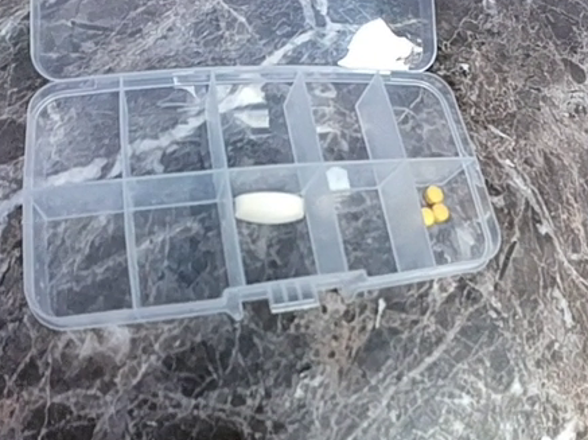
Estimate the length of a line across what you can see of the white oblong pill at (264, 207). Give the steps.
True span: about 2.0 cm
Endpoints: (234, 207), (303, 207)
Span in pixels = 303 - 234 = 69 px
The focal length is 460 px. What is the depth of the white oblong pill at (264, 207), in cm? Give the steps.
Depth = focal length * true span / span in pixels = 460 * 2.0 / 69 = 13.3 cm
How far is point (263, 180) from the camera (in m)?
0.130
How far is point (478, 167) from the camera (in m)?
0.155
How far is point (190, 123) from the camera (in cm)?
13.3
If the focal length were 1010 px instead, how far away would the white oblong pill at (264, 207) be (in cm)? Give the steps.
Depth = focal length * true span / span in pixels = 1010 * 2.0 / 69 = 29.3 cm
